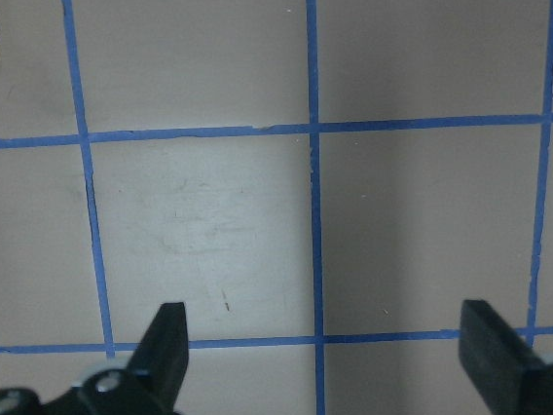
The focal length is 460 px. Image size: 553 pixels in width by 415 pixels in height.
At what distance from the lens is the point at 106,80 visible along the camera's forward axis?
18.12 inches

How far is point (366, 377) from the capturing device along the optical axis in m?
0.526

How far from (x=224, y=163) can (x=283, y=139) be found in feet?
0.218

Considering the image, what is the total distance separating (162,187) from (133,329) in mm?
168

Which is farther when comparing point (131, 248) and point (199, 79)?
point (131, 248)

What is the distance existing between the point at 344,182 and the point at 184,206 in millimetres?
171

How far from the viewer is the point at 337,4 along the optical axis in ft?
1.436

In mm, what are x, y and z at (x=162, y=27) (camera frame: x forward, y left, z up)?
(447, 112, 177)

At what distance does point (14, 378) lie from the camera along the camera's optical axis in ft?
1.763

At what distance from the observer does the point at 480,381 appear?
0.127 m

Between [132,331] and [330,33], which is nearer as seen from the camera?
[330,33]

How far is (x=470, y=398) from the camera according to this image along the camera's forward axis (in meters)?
0.529

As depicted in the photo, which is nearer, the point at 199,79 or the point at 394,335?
the point at 199,79

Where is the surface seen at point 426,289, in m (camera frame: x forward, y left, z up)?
(0.501, -0.166, -0.091)

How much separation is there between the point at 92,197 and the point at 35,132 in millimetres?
87

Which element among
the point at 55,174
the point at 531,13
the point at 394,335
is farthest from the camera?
the point at 394,335

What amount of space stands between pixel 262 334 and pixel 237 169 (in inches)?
7.43

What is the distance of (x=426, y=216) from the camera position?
18.98 inches

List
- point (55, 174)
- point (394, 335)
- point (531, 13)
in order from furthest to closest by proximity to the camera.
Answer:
point (394, 335), point (55, 174), point (531, 13)

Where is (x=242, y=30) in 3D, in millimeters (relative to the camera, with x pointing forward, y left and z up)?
(446, 33, 174)

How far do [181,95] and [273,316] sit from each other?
25.7 centimetres

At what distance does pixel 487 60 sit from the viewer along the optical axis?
0.445m

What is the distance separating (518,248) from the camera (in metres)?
0.487
